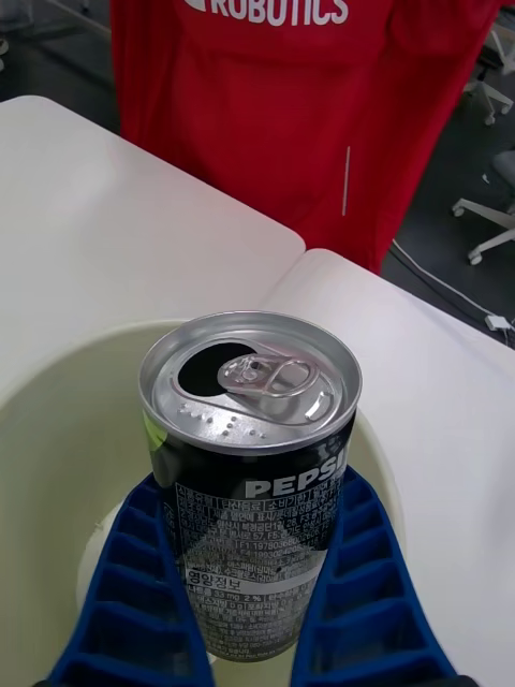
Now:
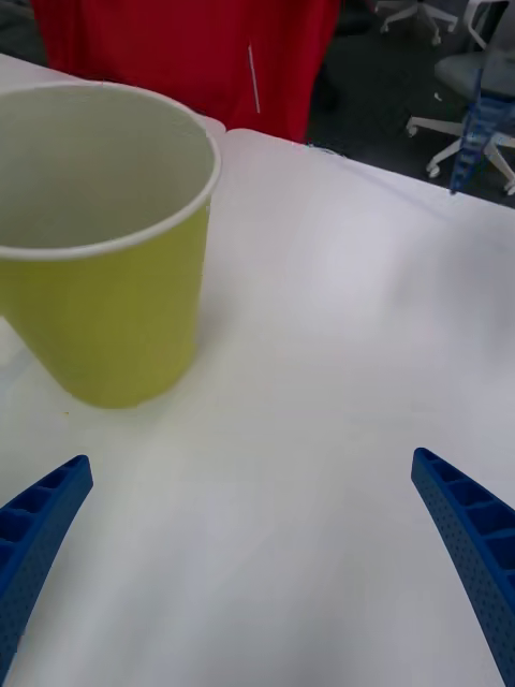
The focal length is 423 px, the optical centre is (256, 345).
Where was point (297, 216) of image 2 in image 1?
[384, 386]
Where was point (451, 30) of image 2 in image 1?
[504, 112]
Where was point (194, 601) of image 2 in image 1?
out of view
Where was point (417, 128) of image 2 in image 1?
[464, 210]
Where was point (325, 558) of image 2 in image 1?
out of view
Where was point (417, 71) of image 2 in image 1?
[469, 148]
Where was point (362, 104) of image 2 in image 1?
hidden
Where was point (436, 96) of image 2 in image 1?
[484, 177]
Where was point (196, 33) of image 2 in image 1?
[294, 139]
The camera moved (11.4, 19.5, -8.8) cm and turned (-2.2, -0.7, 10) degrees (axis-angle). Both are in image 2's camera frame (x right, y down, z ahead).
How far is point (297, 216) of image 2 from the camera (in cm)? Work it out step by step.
Match in image 1: (384, 386)
Lens distortion: small
With the camera's turn undone = (384, 386) rotated by (2.2, 0.7, -10) degrees = (393, 347)
Disparity in y = 347 - 216 = 131 px
Pixels from centre = 347 - 345 = 2 px
Depth = (focal length · move down - pixels from centre · move ahead) / disparity = (423 · 19.5 - 2 · (-8.8)) / 131 = (8248.5 - (-17.6)) / 131 = 8266.1 / 131 = 63.1 cm
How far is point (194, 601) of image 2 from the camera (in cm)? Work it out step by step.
Match in image 1: out of view, so can't triangulate
Depth ≈ 33.4 cm
